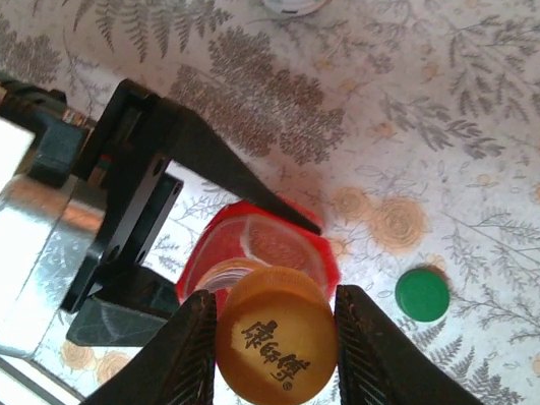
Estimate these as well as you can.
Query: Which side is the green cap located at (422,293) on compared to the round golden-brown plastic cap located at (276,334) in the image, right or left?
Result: right
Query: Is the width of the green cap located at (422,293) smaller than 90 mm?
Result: Yes
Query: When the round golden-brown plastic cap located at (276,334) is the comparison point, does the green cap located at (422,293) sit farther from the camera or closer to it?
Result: farther
